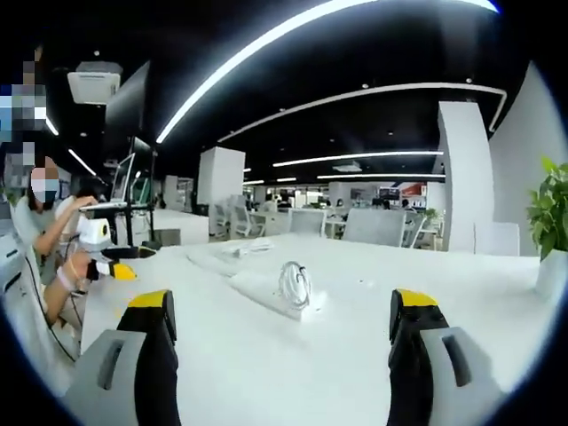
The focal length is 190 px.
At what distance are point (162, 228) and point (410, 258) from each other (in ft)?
7.343

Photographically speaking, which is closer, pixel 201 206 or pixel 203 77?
pixel 203 77

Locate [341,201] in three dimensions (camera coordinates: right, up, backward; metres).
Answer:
(1.503, 0.270, -4.635)

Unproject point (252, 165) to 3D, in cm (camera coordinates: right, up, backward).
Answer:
(-92.8, 143.0, -565.9)

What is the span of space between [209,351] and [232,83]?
311.0 cm

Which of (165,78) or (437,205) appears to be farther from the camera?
(437,205)

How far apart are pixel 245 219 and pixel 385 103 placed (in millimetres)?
3174

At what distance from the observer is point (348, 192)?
465.4 cm

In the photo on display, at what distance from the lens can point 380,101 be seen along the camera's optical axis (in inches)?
89.45

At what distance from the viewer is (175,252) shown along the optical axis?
0.638 metres

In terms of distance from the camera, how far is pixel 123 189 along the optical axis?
64.2 centimetres

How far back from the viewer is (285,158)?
5200 millimetres

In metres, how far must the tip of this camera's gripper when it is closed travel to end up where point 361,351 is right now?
0.179

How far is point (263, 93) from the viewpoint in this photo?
2590 mm

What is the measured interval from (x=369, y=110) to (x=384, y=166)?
2.026 m

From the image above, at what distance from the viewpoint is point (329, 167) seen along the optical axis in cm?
468.3

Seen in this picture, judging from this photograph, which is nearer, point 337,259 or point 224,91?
point 337,259

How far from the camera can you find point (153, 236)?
60.49 inches

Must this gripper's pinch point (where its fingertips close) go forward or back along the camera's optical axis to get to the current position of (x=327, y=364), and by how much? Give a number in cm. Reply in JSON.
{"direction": "forward", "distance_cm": 4.5}

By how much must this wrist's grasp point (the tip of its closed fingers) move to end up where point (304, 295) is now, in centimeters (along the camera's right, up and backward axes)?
(2.2, -6.9, -13.1)

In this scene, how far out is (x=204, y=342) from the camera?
0.203m

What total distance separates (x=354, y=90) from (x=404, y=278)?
2.593m

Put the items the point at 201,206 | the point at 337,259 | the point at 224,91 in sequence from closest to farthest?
the point at 337,259, the point at 224,91, the point at 201,206

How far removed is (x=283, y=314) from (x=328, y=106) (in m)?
3.262

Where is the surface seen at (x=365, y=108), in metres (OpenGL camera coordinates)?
(1.387, 1.724, -2.583)

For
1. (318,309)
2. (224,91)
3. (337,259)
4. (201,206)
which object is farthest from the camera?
(201,206)

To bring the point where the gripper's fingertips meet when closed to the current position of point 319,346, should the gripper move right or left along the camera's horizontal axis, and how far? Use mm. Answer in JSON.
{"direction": "right", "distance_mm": 42}
